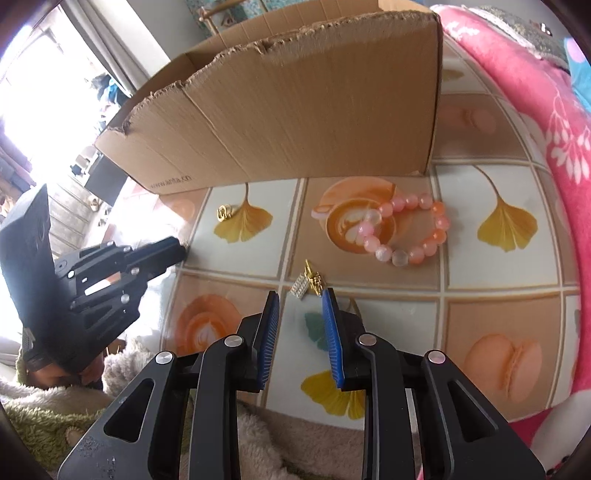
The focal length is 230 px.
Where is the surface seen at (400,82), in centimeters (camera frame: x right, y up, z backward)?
(4.7, 7.6, -8.0)

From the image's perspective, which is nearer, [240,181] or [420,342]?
[420,342]

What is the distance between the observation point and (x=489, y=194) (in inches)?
4.44

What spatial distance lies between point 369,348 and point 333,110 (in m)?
0.114

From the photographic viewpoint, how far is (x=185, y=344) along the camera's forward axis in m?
0.142

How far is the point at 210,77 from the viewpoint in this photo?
0.293 ft

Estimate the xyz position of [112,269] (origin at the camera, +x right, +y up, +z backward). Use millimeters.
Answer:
(-164, -23, -144)

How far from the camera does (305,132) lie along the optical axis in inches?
4.93

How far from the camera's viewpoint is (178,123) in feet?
0.403

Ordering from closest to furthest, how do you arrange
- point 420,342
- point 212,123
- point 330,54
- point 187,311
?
point 330,54, point 420,342, point 212,123, point 187,311

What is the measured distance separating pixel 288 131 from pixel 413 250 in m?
0.102

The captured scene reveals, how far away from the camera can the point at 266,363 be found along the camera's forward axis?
2.97 inches

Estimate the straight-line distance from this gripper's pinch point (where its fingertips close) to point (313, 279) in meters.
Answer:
0.017

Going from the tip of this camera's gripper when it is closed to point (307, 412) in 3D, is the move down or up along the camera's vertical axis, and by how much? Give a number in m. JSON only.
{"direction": "down", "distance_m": 0.058}

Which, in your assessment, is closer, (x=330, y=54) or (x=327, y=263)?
(x=330, y=54)

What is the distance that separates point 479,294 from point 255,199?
0.562 ft

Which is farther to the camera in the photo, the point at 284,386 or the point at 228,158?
the point at 228,158

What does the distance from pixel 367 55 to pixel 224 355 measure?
0.437 feet

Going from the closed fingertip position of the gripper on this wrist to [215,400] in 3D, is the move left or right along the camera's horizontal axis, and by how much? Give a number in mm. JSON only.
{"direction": "left", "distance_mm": 26}

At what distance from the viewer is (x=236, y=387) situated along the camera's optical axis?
0.065 m

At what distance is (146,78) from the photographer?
3.327ft

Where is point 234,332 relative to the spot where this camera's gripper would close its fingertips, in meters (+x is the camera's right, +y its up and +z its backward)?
(-0.045, -0.022, -0.006)

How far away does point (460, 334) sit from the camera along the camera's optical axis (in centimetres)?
9.3

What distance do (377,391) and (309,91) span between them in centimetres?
12.9

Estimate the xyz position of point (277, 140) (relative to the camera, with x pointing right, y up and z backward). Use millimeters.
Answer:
(-15, 66, -135)

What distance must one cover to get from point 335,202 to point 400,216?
0.045 metres

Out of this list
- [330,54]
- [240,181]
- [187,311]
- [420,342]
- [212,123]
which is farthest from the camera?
[240,181]
